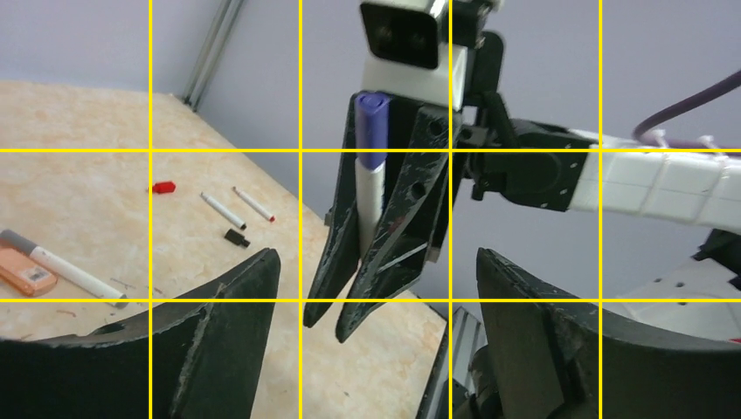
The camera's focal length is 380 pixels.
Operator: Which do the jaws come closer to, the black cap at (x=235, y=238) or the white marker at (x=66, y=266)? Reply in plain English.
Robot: the white marker
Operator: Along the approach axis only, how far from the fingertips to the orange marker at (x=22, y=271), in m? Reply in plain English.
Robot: 0.080 m in the pointing direction.
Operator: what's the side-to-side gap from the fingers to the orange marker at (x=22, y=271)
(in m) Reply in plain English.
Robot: I'd say 0.298 m left.
